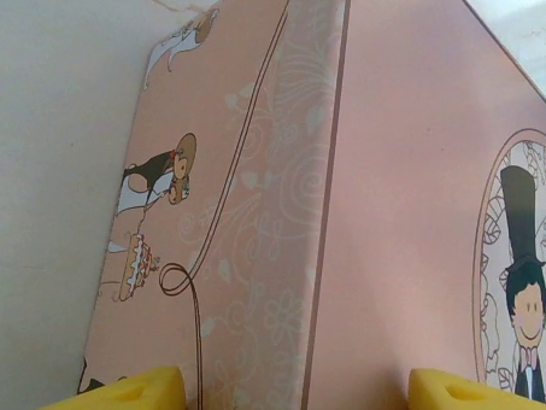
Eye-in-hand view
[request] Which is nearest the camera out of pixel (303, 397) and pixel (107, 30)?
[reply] Pixel (303, 397).
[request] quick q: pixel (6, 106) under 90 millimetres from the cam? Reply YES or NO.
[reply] NO.
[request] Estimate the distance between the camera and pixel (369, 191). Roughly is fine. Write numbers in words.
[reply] Ninety-four millimetres.
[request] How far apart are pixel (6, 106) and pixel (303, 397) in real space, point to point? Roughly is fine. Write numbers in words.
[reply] One hundred seven millimetres.
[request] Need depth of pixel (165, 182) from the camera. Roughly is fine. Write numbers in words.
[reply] One hundred twenty-six millimetres.
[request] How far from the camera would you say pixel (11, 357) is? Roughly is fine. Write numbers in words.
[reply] One hundred twenty-one millimetres.
